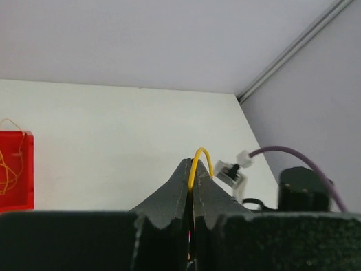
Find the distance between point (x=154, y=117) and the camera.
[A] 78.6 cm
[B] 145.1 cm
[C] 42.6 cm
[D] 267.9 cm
[A] 78.6 cm
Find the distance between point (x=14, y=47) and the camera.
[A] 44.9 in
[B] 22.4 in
[B] 22.4 in
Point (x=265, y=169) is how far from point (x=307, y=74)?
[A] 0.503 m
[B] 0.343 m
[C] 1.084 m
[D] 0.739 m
[B] 0.343 m
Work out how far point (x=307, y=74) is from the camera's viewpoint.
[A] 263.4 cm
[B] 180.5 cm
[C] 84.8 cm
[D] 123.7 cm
[C] 84.8 cm
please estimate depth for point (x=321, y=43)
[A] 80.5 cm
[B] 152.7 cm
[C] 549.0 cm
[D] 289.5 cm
[A] 80.5 cm
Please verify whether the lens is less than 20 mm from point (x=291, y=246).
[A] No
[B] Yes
[A] No
